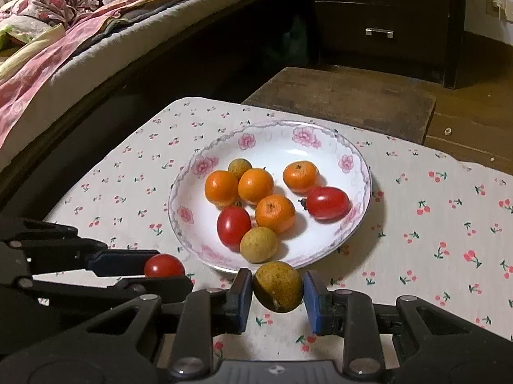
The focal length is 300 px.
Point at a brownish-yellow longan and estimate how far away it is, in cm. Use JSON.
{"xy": [278, 287], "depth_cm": 13.7}
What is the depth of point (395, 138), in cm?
32.6
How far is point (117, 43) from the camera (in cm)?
40.1
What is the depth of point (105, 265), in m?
0.176
